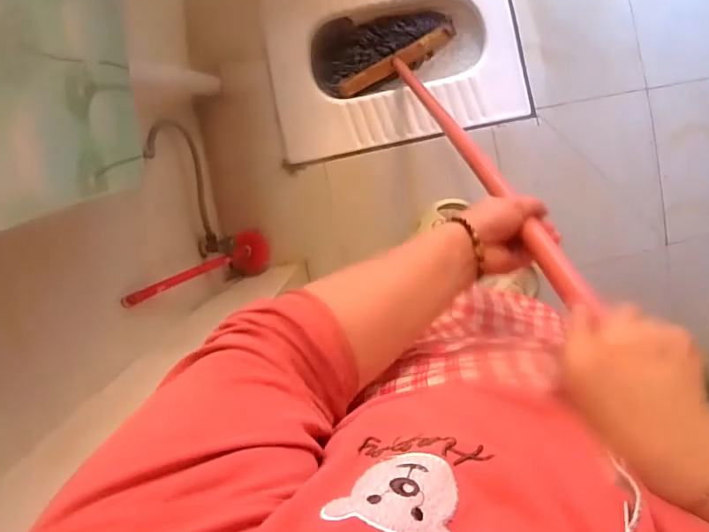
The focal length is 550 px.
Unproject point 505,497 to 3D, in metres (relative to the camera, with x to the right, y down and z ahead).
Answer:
(0.058, 0.097, 0.204)

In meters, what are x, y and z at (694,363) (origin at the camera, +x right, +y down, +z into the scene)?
(0.190, 0.064, 0.266)

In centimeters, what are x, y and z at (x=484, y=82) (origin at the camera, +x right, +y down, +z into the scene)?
(30.6, -43.1, 121.3)

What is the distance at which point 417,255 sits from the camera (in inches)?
16.96

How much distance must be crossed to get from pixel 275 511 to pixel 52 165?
51.9 cm

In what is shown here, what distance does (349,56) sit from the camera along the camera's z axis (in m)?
1.274

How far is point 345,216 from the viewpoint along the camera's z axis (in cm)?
134.1

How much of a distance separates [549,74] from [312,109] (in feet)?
1.914

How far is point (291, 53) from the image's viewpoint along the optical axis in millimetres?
1269

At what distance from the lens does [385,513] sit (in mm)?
182

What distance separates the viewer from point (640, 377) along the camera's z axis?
28.1cm

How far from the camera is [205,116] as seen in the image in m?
1.325

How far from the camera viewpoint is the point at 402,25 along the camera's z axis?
1239 millimetres

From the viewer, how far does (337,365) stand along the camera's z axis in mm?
354
